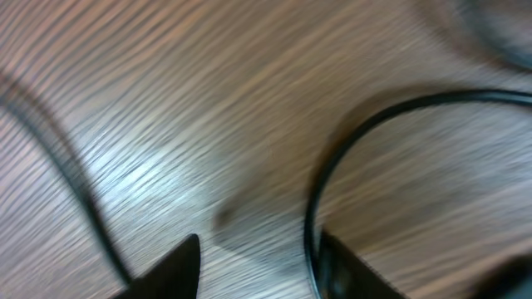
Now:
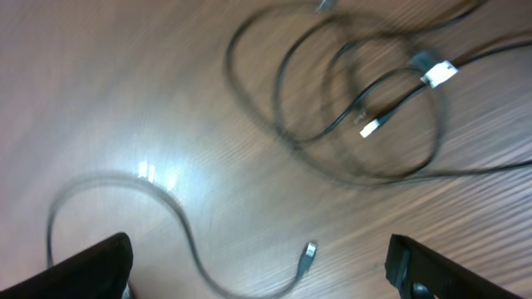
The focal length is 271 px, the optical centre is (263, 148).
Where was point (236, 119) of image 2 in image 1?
out of view
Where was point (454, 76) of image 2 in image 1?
out of view
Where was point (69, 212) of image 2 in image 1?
out of view
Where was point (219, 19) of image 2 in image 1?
out of view
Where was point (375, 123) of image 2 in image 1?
out of view
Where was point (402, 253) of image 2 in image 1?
on the gripper
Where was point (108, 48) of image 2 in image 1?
out of view
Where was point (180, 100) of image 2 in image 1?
out of view
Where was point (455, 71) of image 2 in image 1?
out of view
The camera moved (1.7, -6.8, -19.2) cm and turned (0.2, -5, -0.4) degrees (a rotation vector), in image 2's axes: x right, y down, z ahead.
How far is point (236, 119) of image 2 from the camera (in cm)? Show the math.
Same point in image 1: out of view, so can't triangulate
Depth ≈ 26.7 cm
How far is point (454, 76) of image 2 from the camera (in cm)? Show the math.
Same point in image 1: out of view, so can't triangulate
Depth ≈ 21.2 cm
